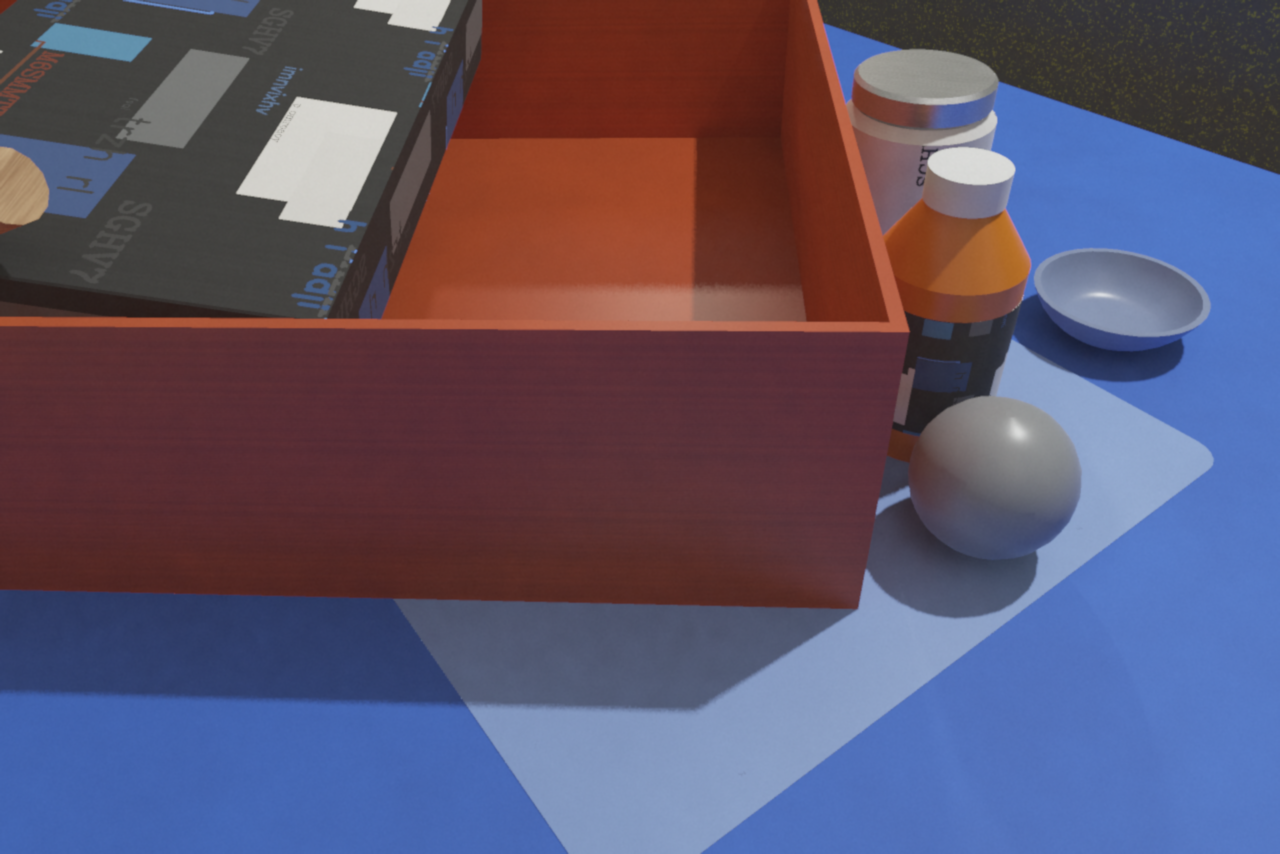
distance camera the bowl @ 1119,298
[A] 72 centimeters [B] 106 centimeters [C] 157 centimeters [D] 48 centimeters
[D] 48 centimeters
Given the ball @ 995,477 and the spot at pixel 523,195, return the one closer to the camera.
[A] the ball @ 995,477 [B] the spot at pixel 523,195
[A] the ball @ 995,477
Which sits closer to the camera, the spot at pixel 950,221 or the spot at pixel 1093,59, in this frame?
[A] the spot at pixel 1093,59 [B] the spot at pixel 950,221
[B] the spot at pixel 950,221
